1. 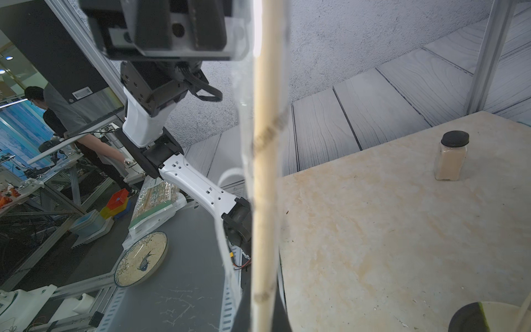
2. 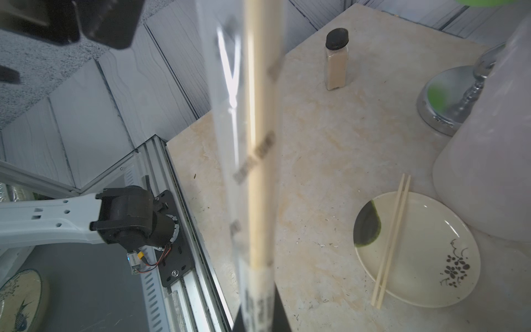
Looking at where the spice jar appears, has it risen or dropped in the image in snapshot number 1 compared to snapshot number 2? dropped
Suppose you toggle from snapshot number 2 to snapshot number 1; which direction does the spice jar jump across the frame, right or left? right
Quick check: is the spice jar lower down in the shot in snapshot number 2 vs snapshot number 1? no
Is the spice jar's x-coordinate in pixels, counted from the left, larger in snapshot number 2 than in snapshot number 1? no
